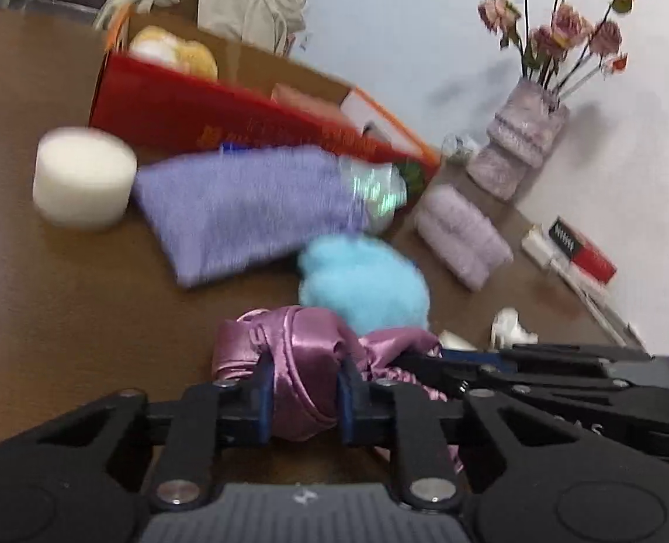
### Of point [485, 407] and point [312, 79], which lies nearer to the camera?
point [485, 407]

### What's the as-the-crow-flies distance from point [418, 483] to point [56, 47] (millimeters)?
546

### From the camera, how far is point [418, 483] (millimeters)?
62

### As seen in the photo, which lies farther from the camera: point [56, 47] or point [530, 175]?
point [530, 175]

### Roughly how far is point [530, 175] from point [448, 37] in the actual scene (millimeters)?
521

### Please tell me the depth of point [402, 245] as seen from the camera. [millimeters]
397

